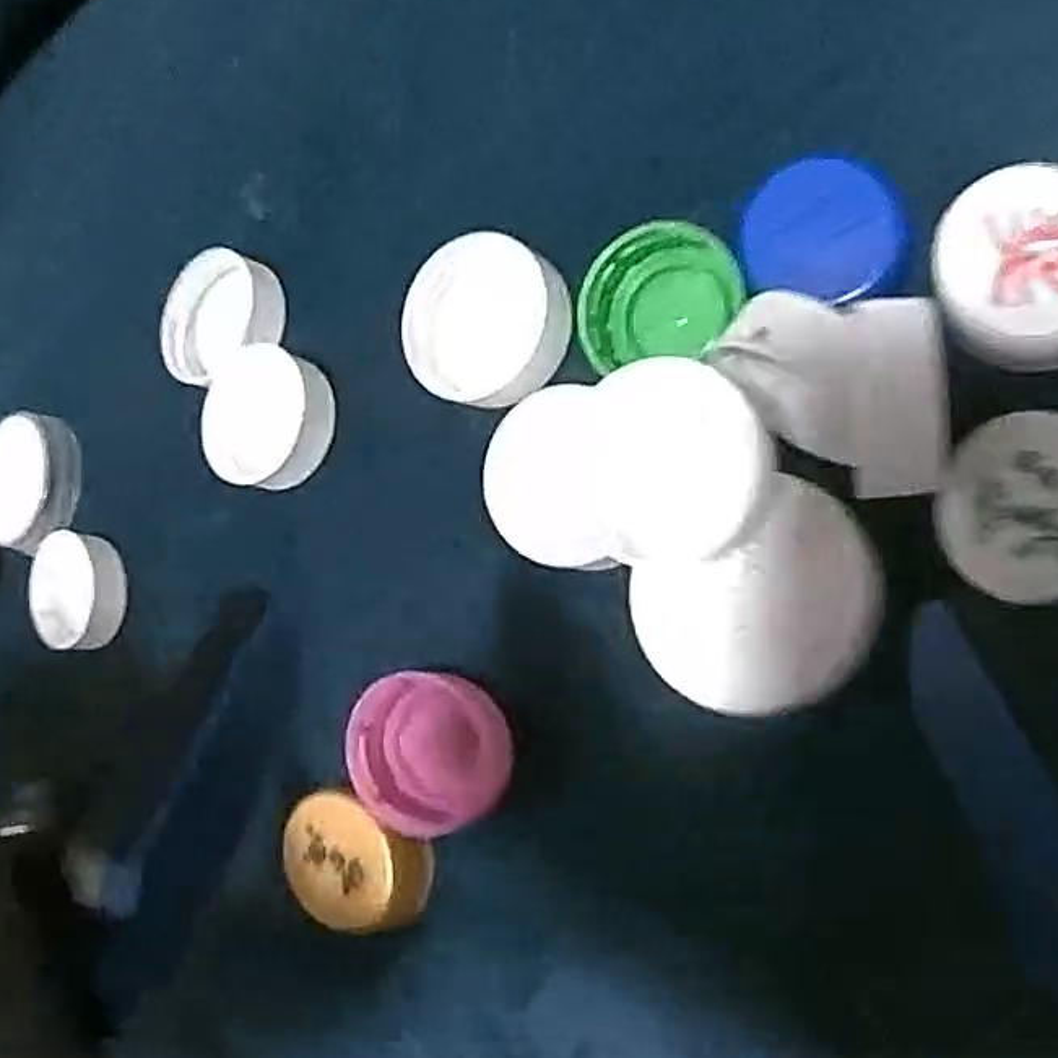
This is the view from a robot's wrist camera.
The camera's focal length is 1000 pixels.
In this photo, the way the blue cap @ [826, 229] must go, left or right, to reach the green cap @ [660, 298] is left.
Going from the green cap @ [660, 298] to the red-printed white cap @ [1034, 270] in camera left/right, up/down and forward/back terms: 2 in right, 0 in up and 1 in back.
